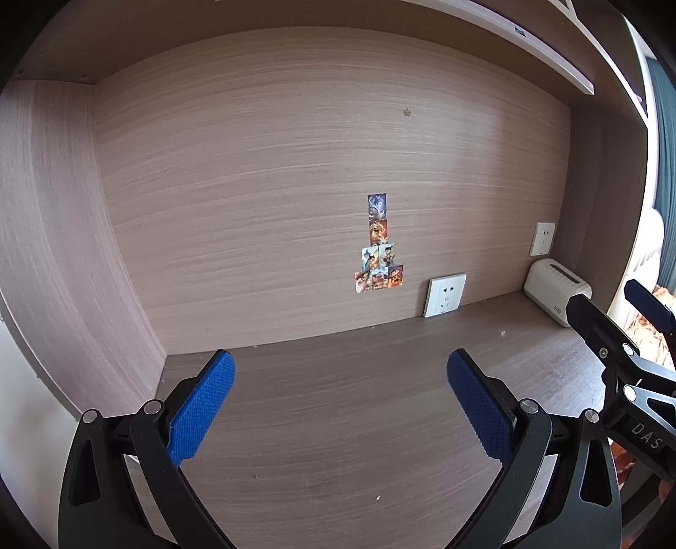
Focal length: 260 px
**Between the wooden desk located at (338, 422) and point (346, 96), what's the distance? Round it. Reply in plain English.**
About 43 centimetres, straight-line.

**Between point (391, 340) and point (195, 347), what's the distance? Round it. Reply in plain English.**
About 36 centimetres, straight-line.

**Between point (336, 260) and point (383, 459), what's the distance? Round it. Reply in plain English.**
About 29 centimetres, straight-line.

